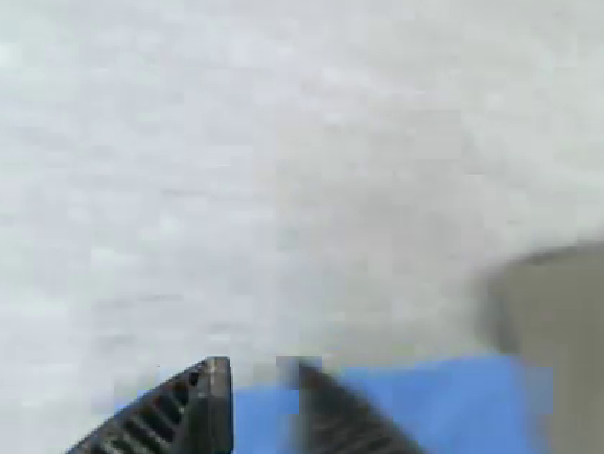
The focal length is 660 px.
Seen from the camera, of the spot at (309,12) and the spot at (19,100) the further one is the spot at (309,12).
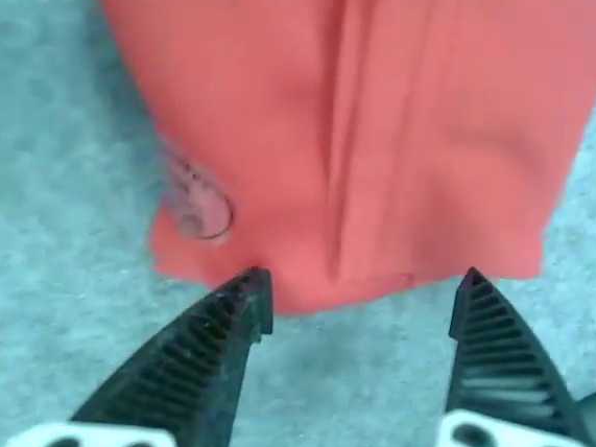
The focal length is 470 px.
Seen from the camera, of the spot at (562,421) and the spot at (322,130) the further one is the spot at (322,130).
